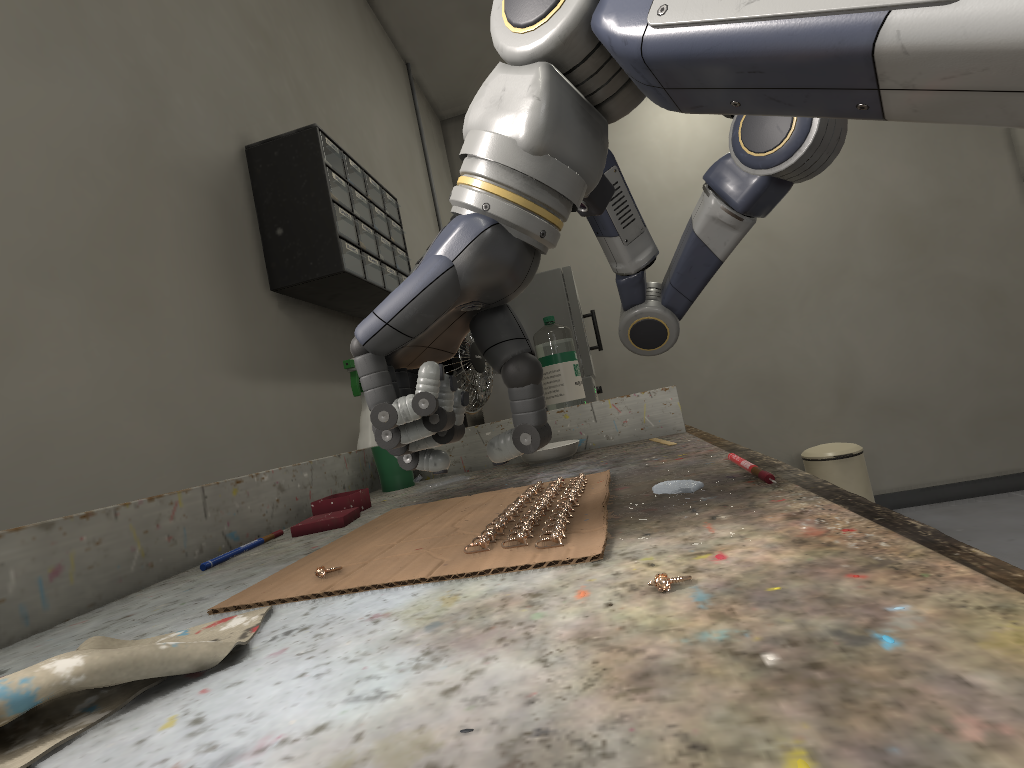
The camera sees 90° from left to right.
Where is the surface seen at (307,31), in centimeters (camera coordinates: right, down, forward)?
(-57.2, -98.6, 144.2)

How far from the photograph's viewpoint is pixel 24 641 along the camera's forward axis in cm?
32.6

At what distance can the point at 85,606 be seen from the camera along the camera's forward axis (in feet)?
1.227

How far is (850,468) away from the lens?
2.276 meters

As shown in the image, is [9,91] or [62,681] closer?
[62,681]

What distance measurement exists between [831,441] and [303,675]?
2.902 metres

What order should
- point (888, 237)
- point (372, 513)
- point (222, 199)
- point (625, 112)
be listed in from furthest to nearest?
1. point (888, 237)
2. point (222, 199)
3. point (372, 513)
4. point (625, 112)

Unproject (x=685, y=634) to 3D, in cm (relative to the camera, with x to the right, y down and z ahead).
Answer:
(5.5, 8.0, 16.4)

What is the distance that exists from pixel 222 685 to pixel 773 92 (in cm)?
30.5

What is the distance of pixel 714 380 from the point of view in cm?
266.6

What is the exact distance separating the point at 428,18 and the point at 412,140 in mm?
497

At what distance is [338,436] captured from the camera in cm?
115.2

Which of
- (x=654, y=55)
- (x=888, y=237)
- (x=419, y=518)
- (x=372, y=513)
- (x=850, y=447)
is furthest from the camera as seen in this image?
(x=888, y=237)

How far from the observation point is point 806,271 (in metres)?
2.596

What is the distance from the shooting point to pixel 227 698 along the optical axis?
185 millimetres

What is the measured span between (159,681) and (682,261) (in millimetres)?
691

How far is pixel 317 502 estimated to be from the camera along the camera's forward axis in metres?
0.603

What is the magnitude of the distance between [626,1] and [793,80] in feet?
0.236

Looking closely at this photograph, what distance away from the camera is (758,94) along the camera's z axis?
0.640ft

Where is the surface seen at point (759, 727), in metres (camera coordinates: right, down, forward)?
(0.055, 0.077, 0.116)

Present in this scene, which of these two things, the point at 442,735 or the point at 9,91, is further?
the point at 9,91

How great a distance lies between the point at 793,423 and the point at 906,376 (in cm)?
56.1

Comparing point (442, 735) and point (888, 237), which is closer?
point (442, 735)
